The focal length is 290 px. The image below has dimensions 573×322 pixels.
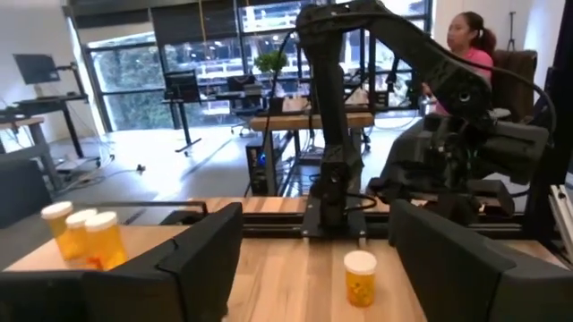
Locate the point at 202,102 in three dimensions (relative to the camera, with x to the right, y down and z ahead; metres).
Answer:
(-1.224, -0.866, 4.087)

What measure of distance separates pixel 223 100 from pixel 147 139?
1.419 m

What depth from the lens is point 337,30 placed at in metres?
0.444

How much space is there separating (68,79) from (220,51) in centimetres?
194.0

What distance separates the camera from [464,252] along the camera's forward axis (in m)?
0.067

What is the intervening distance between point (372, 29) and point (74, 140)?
4.430 meters

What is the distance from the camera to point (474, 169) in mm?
397

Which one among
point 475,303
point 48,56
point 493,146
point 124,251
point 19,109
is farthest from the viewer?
point 48,56

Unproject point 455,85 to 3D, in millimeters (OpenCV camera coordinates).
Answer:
(217, -103, 377)

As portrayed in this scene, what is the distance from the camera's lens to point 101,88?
177.95 inches

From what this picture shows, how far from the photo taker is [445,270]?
74 mm

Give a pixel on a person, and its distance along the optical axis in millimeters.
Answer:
(466, 49), 1734 millimeters

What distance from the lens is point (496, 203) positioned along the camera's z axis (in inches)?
12.79

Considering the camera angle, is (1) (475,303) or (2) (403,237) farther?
(2) (403,237)

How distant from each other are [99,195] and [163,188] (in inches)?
24.43

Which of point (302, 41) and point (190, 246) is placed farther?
point (302, 41)

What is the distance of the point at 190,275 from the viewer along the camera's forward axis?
2.50 inches

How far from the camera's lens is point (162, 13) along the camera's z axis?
159.70 inches
